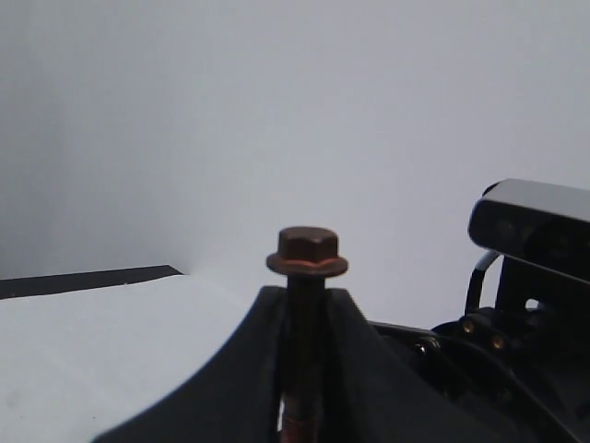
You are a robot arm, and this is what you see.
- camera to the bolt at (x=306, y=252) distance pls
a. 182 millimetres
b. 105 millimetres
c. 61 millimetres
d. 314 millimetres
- b
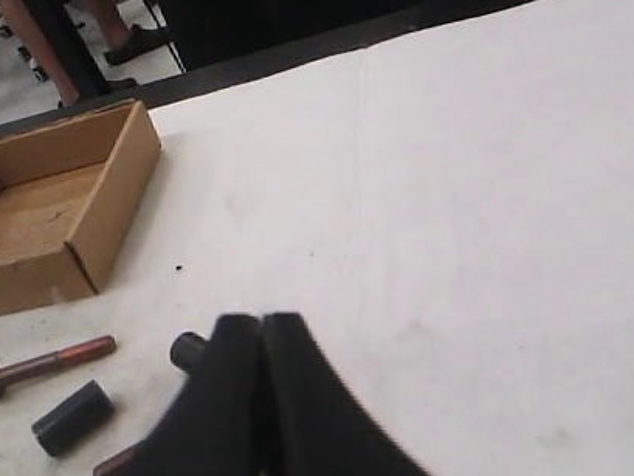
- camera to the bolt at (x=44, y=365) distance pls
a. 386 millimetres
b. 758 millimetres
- a
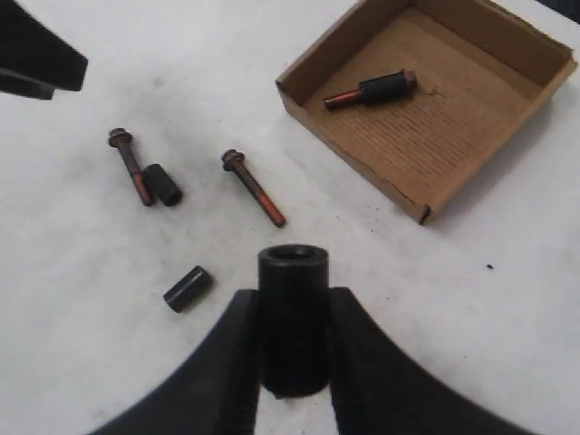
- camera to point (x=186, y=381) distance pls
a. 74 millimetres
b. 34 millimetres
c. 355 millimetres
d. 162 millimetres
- a
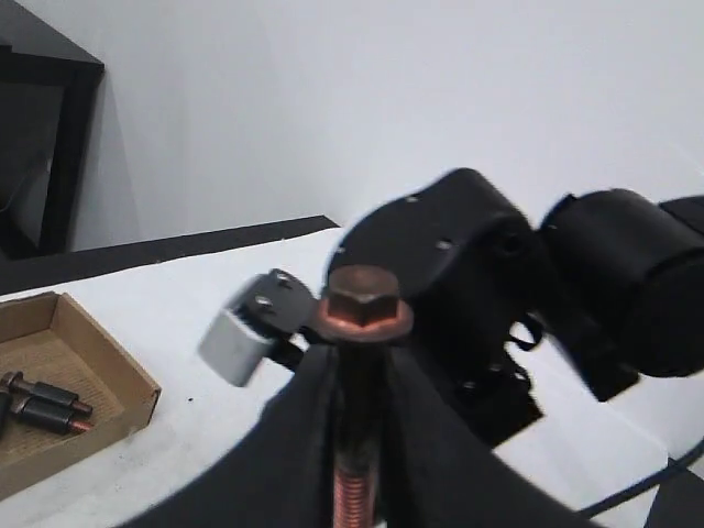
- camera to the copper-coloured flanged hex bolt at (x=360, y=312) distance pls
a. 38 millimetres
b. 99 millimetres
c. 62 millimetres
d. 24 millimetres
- b
